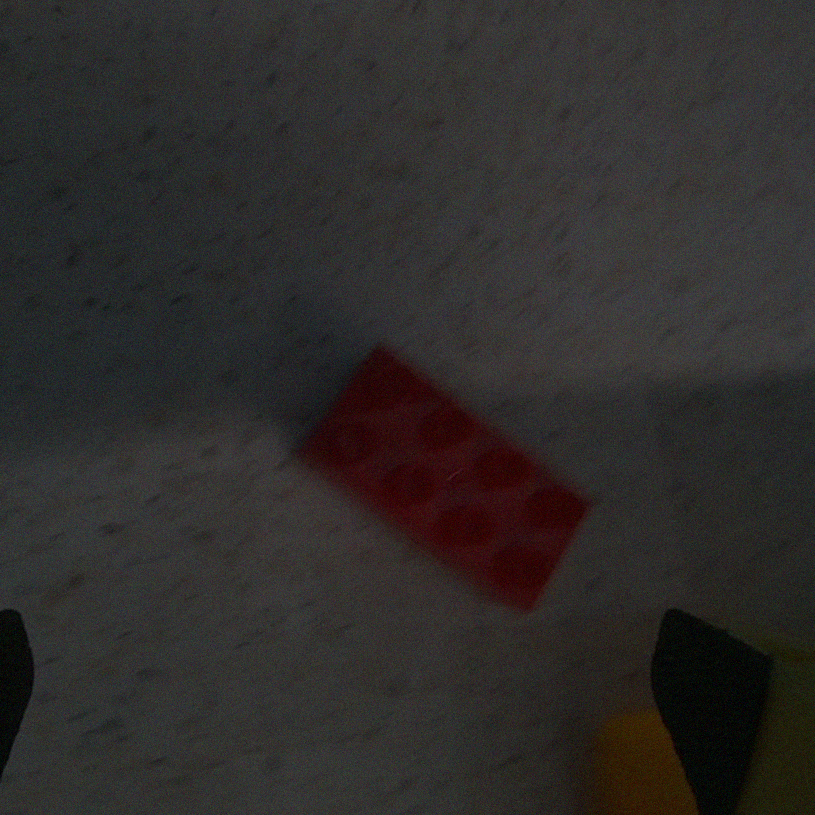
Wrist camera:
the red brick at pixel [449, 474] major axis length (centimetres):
6.3
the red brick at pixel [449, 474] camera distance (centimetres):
15.1
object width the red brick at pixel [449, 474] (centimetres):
3.2
